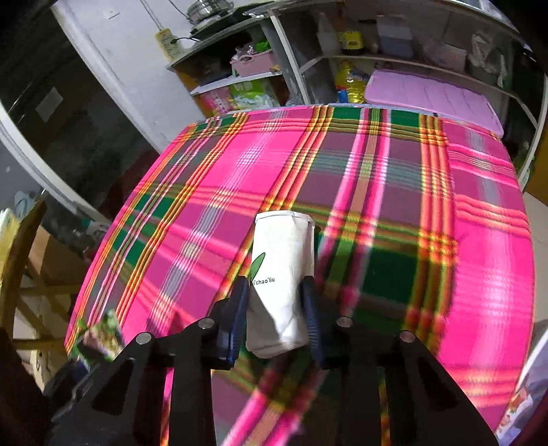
(1) Give a pixel on the crushed white paper cup, and its distance along the optical axis in mm. Not visible? Then just say "null".
Solution: 281,273, 116mm
(2) Point to a purple mat, then give the depth in mm. Not visible? Then just say "null".
Solution: 427,92, 478mm
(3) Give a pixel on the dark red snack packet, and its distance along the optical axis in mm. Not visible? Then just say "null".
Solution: null
